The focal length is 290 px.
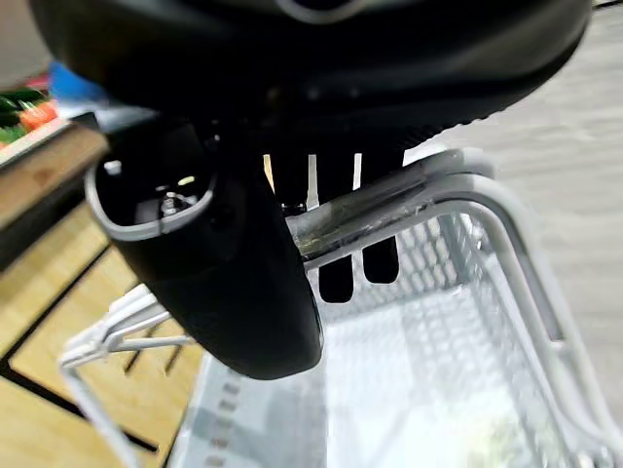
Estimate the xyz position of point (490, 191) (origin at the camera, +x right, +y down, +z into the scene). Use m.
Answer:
(0.050, -0.014, 0.081)

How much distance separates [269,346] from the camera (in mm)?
80

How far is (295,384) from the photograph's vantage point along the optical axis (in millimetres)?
365

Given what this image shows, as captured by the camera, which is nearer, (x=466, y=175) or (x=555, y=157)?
(x=466, y=175)

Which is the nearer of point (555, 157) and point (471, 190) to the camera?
point (471, 190)

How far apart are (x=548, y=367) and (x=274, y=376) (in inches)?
3.81

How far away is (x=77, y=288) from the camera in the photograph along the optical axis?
1.605 feet

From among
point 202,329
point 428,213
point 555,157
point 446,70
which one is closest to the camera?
point 446,70

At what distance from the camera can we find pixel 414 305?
376mm

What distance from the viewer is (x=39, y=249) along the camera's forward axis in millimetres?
436

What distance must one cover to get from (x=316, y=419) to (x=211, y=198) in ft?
1.197

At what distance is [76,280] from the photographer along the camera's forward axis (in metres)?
0.489

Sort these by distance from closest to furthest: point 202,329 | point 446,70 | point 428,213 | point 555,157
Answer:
point 446,70, point 202,329, point 428,213, point 555,157

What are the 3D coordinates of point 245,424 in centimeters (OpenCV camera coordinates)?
(-6.8, 19.2, 31.0)

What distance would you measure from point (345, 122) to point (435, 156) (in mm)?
48

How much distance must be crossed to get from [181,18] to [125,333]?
0.493ft

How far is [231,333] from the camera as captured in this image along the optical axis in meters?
0.072

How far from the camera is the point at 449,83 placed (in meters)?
0.050

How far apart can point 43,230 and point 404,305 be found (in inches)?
21.25

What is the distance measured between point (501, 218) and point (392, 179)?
3.5 centimetres

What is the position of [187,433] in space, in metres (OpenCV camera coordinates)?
(-0.114, 0.177, 0.272)

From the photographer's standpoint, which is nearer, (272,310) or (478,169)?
(272,310)

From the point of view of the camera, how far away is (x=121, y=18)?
3.9 cm
